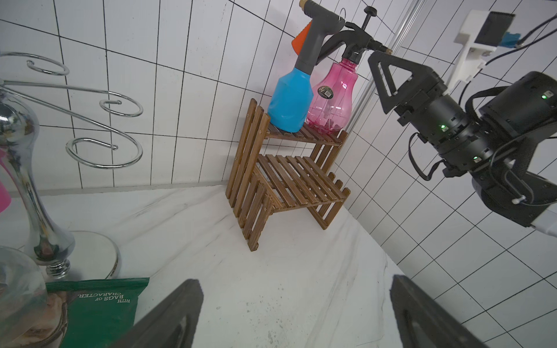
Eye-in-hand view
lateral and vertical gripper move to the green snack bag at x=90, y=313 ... Left: 27.0 cm, down: 18.9 cm.
